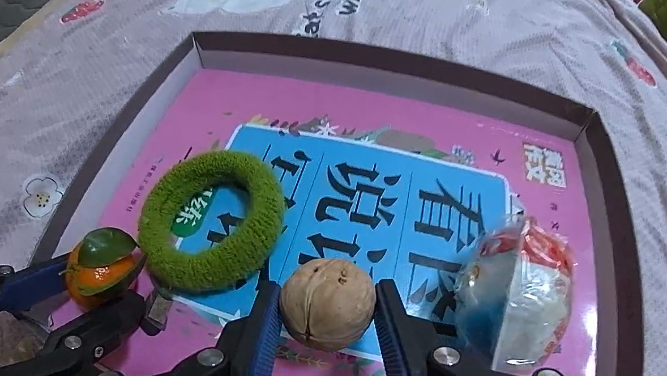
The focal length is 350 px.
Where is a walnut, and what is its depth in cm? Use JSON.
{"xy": [328, 307], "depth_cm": 10.3}
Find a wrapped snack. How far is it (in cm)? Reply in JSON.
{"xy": [526, 304], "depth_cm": 10.1}
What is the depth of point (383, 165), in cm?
19.1
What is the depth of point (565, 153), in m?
0.194
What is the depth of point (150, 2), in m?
0.315
